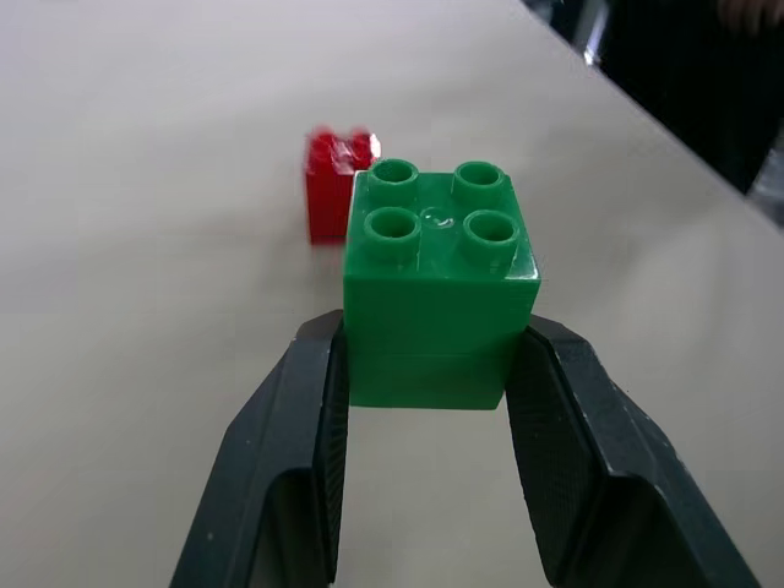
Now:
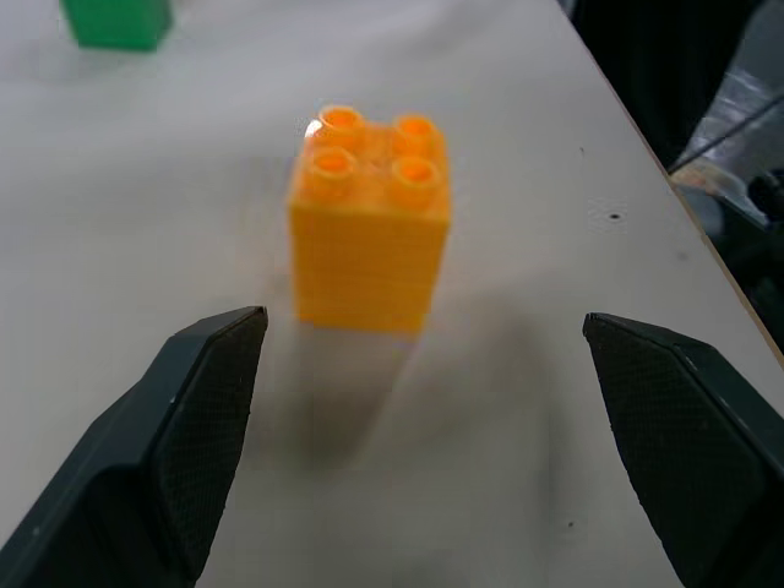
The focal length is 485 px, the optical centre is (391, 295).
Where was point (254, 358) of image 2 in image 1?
on the gripper
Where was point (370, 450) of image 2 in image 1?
out of view
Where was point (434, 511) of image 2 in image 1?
out of view
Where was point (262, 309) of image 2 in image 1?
on the gripper
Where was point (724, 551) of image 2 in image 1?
on the gripper
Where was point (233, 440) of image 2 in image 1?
on the gripper
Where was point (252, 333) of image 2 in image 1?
on the gripper
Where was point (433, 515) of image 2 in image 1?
out of view
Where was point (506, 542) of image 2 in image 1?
out of view
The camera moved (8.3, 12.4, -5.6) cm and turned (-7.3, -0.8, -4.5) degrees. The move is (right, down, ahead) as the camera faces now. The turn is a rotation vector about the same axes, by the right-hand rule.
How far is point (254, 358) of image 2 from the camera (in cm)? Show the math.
In image 1: it moves with the camera, so can't triangulate
Estimated depth ≈ 9.4 cm
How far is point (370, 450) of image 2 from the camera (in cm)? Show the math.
In image 1: out of view, so can't triangulate
Estimated depth ≈ 10.5 cm
